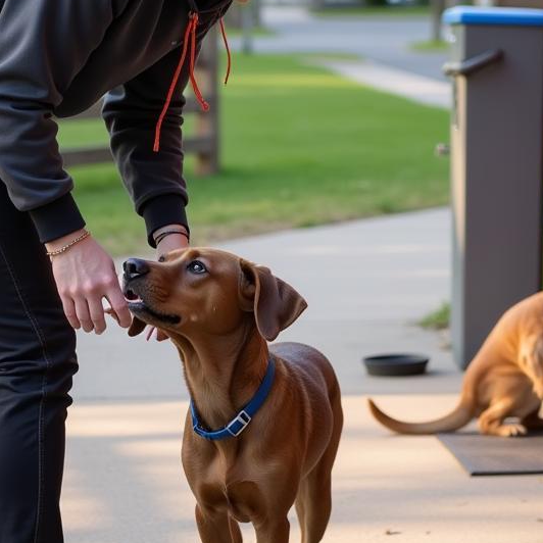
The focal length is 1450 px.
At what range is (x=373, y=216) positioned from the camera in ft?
38.3

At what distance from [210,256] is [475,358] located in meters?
2.70

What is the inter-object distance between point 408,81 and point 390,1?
53.1m

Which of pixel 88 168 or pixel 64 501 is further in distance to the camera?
pixel 88 168

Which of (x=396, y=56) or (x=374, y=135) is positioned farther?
(x=396, y=56)

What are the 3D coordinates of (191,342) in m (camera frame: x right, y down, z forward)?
(-0.19, 0.17, 3.40)

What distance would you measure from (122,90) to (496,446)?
245 cm

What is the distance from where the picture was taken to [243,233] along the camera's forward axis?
10.6 m

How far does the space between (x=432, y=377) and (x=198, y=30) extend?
11.6 ft

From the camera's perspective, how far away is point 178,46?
3574 mm

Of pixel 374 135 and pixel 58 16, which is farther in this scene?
pixel 374 135

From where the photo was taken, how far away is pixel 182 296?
10.9 ft

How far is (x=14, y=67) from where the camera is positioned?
290 cm

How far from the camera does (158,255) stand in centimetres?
351

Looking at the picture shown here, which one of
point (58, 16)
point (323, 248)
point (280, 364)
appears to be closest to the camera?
point (58, 16)

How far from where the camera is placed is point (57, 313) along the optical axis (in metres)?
3.21

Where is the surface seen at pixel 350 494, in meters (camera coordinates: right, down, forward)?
(0.27, 0.76, 5.00)

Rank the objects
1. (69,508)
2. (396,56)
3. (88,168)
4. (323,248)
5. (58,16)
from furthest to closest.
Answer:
1. (396,56)
2. (88,168)
3. (323,248)
4. (69,508)
5. (58,16)

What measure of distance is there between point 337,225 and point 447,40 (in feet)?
108

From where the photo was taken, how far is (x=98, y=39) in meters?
3.00

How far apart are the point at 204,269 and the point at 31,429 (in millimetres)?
539

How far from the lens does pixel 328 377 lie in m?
3.91

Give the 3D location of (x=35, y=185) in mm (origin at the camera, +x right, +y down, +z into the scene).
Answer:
(-483, -176, 2959)
